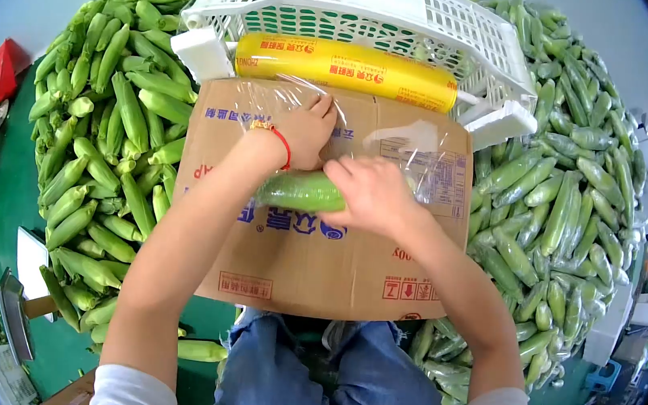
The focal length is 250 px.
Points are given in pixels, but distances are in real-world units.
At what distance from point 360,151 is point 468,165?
0.677 ft

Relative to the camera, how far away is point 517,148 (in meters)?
0.556

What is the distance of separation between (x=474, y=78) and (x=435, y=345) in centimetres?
70.0

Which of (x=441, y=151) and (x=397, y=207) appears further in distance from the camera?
(x=441, y=151)

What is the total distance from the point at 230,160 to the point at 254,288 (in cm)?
18.6

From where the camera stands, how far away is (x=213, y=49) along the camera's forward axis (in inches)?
10.98

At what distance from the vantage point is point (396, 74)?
1.262ft

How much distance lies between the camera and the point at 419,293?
1.170ft

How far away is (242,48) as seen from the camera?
1.189 feet

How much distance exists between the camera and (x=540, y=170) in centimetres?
50.3

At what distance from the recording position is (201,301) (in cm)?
58.6

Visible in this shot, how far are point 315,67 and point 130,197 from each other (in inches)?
20.98

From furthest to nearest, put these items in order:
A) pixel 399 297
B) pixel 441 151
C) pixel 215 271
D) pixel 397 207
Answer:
pixel 441 151
pixel 399 297
pixel 215 271
pixel 397 207

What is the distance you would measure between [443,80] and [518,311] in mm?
679

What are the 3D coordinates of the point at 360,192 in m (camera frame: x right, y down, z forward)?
(0.042, -0.011, 0.285)

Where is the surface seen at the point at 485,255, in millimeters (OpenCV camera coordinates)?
(424, 140, 545)

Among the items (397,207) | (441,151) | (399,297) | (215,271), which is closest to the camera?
(397,207)

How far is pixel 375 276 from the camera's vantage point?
0.352 meters

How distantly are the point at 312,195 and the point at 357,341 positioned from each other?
0.279 meters

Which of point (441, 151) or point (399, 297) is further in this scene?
point (441, 151)

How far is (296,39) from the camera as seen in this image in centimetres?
36.8

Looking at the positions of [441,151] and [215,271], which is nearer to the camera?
[215,271]

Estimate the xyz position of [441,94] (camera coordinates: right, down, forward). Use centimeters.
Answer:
(22.2, -20.1, 39.8)
